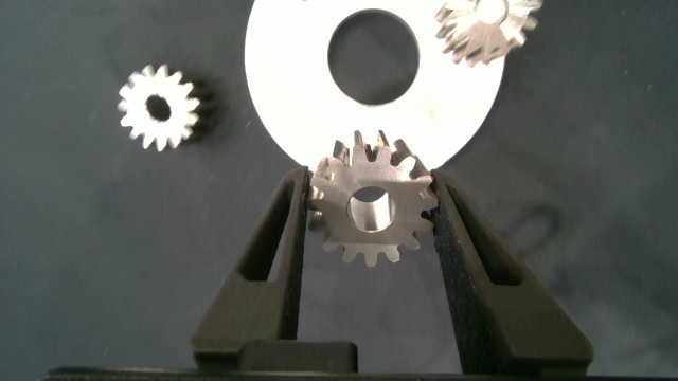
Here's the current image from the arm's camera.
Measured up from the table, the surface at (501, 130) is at zero inches.
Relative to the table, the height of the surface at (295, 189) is four inches.
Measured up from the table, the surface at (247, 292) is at five inches.
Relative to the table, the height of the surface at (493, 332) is six inches.
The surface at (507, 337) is six inches above the table.
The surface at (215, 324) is six inches above the table.
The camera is eight inches above the table.
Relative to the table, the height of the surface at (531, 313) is five inches.
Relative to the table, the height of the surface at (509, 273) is five inches.
